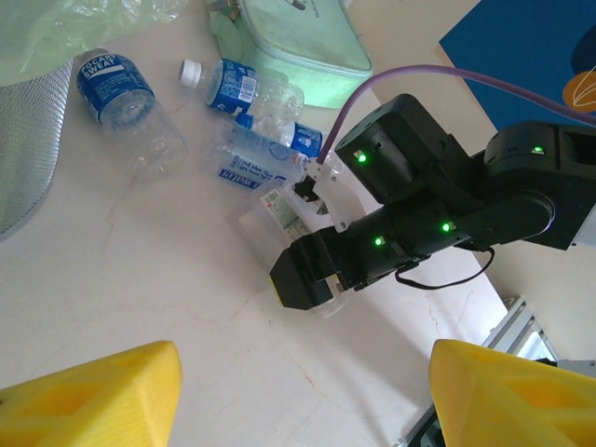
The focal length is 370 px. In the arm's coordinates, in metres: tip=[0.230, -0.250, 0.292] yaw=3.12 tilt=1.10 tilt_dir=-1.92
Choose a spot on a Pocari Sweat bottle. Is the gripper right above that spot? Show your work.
Pocari Sweat bottle: pixel (123, 102)
Spot straight below the gripper: (124, 419)
Error right in the image ~ -0.074 m
Error up in the image ~ 0.271 m
Image right, in the arm's axes = (cos(yaw), sin(yaw)) = (cos(3.12), sin(3.12)) = (-1.000, 0.022)
Image up, in the arm's axes = (-sin(yaw), cos(yaw)) = (-0.022, -1.000)
Move = error right * image right + error up * image up = -0.074 * (-1.000, 0.022) + 0.271 * (-0.022, -1.000) = (0.068, -0.273) m
Goal = tip + move = (0.230, -0.250) + (0.068, -0.273) = (0.298, -0.523) m
Length of the move = sqrt(0.068**2 + (-0.273)**2) = 0.281 m
Lined up (within 0.02 m)? 0.281 >= 0.02, so no
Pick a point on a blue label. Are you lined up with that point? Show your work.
Blue label: pixel (106, 76)
Spot straight below the gripper: (124, 419)
Error right in the image ~ -0.094 m
Error up in the image ~ 0.290 m
Image right, in the arm's axes = (cos(yaw), sin(yaw)) = (cos(3.12), sin(3.12)) = (-1.000, 0.022)
Image up, in the arm's axes = (-sin(yaw), cos(yaw)) = (-0.022, -1.000)
Move = error right * image right + error up * image up = -0.094 * (-1.000, 0.022) + 0.290 * (-0.022, -1.000) = (0.088, -0.292) m
Goal = tip + move = (0.230, -0.250) + (0.088, -0.292) = (0.318, -0.542) m
Length of the move = sqrt(0.088**2 + (-0.292)**2) = 0.305 m
Lined up (within 0.02 m)? 0.305 >= 0.02, so no
